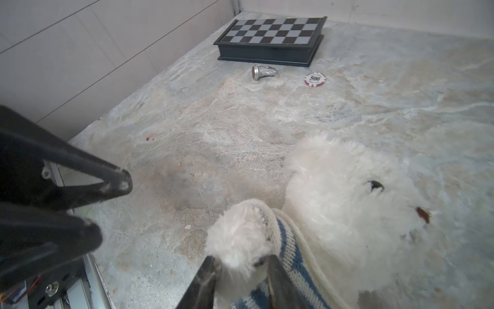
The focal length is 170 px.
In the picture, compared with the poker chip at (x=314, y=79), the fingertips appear lower.
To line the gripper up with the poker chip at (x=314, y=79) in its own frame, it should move 16 cm right and 8 cm up.
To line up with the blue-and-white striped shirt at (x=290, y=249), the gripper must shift right.
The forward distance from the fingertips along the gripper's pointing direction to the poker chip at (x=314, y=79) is 33 cm.
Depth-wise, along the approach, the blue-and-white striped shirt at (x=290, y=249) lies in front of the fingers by 1 cm.
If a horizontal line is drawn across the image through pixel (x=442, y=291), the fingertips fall above it.
